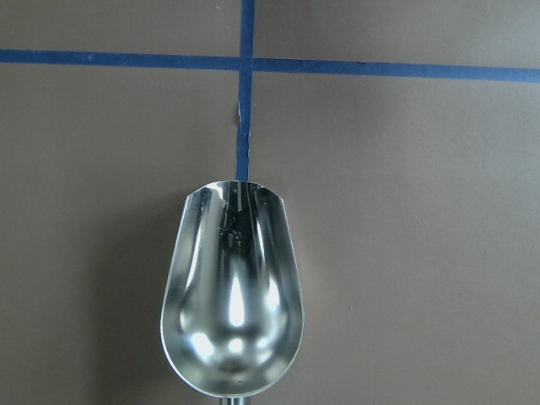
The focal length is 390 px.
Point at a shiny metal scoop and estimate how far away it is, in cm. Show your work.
Pixel: (233, 314)
Endpoints: (165, 292), (300, 292)
Apparent size = 300 − 165 = 135 px
Physical size ≈ 9.7 cm
Distance = focal length × physical size / apparent size = 390 × 9.7 / 135 = 28.0 cm
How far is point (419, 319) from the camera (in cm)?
31.2
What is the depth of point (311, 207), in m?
0.307
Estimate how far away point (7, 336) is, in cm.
30.7
